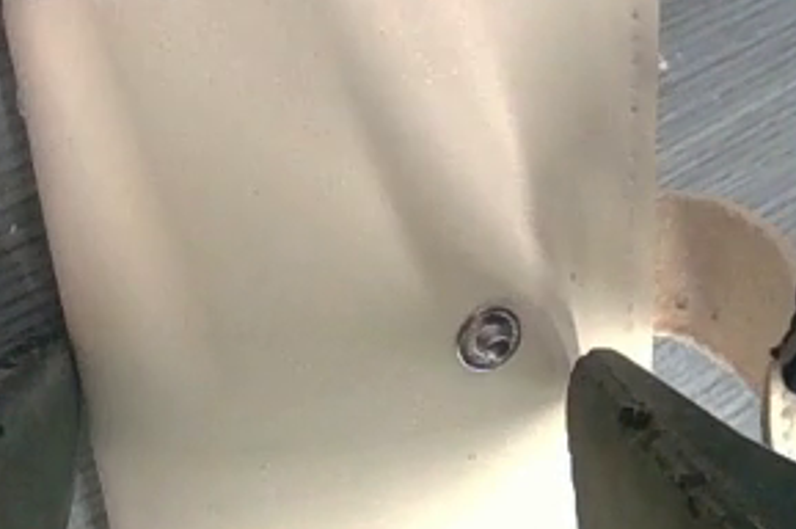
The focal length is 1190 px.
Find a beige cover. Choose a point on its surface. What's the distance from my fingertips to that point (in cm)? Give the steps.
Where the fingertips would meet: at (315, 368), depth ≈ 14.9 cm
Beige cover: at (340, 86), depth ≈ 13.3 cm
Ahead = object depth − fingertip depth = 13.3 − 14.9 = -1.6 cm
Right of the fingertips ≈ 0.3 cm
Down from the fingertips ≈ -3.3 cm
Straight-line distance = √(ahead² + right² + down²) = √((-1.6)² + 0.3² + (-3.3)²) = 3.7 cm
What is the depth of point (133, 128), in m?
0.13
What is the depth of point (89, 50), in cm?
12.6
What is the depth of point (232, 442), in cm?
14.6
